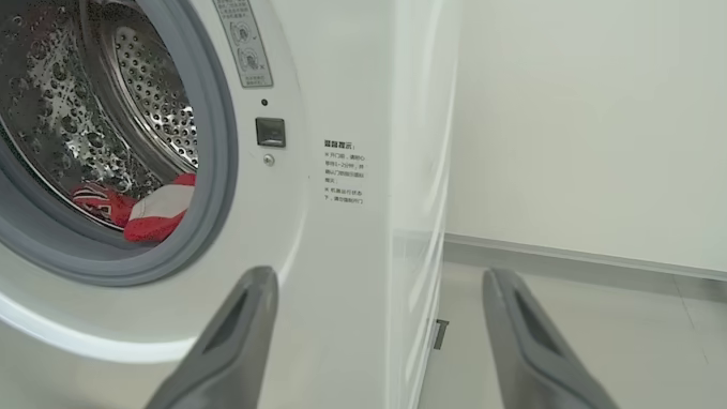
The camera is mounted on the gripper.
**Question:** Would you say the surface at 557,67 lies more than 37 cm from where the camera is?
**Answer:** Yes

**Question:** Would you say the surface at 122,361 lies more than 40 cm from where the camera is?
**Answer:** Yes

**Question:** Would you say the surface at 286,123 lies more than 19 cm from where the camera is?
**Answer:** Yes

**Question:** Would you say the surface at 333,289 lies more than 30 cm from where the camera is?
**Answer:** Yes

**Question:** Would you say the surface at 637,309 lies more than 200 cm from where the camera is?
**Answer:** No

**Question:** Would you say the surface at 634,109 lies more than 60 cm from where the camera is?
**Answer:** Yes

